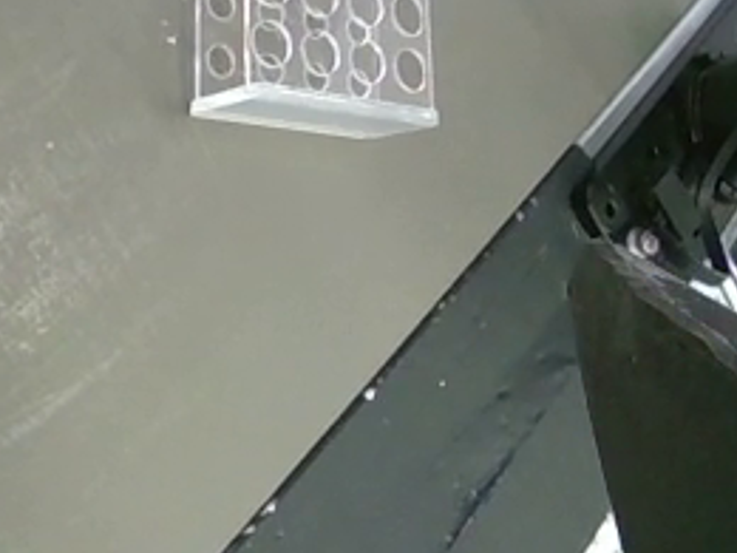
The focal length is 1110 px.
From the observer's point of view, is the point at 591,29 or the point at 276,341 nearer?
the point at 276,341

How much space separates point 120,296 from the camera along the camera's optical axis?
1.064 ft

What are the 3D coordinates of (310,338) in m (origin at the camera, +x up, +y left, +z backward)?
(-0.020, 0.020, -0.371)

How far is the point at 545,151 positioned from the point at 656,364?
339mm

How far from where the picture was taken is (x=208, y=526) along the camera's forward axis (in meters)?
0.342

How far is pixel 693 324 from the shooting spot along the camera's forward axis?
11.6cm

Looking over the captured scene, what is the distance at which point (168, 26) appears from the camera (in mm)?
338

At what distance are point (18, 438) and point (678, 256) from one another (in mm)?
301

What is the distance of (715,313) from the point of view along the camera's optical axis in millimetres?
120

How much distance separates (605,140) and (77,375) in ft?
0.858

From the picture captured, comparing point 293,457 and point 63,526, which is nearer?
point 63,526

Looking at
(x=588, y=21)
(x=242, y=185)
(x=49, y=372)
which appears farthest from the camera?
(x=588, y=21)

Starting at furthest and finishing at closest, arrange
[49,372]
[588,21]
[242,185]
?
[588,21], [242,185], [49,372]

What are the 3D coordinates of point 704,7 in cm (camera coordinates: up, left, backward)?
(12.9, -16.0, -53.7)

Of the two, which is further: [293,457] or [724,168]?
[724,168]

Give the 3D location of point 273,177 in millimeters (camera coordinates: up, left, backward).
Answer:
(33, 32, -363)

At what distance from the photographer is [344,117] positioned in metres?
0.353

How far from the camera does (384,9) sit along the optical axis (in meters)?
0.355

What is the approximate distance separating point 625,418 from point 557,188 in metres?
0.328

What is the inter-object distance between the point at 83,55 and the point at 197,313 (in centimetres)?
8.6

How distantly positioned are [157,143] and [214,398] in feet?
0.263

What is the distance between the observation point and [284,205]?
36.7 cm

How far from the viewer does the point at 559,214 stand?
0.456m
